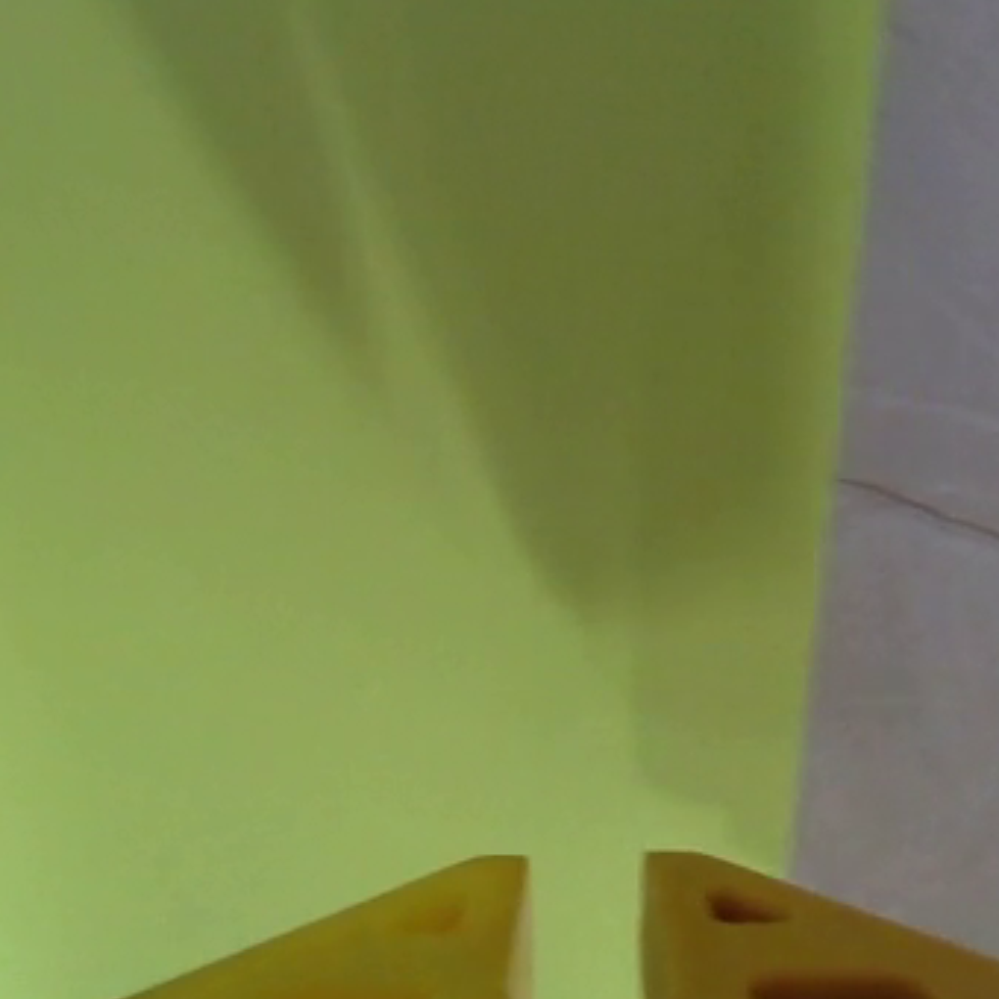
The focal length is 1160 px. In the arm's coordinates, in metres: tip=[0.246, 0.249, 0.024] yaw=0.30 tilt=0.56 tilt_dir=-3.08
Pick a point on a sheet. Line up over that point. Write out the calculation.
Sheet: pixel (230, 362)
Going straight down, the gripper lands at: (663, 828)
Gap right in the picture ≈ -0.046 m
Gap up in the picture ≈ 0.038 m
Picture right, in the arm's axes = (cos(yaw), sin(yaw)) = (cos(0.30), sin(0.30)) = (0.955, 0.296)
Picture up, in the arm's axes = (-sin(yaw), cos(yaw)) = (-0.296, 0.955)
Move = gap right · picture right + gap up · picture up = -0.046 · (0.955, 0.296) + 0.038 · (-0.296, 0.955) = (-0.055, 0.023) m
Target = tip + move = (0.246, 0.249) + (-0.055, 0.023) = (0.191, 0.272) m
Length of the move = √((-0.055)² + 0.023²) = 0.060 m
Lined up before moving (within 0.02 m)? 0.060 ≥ 0.02, so no
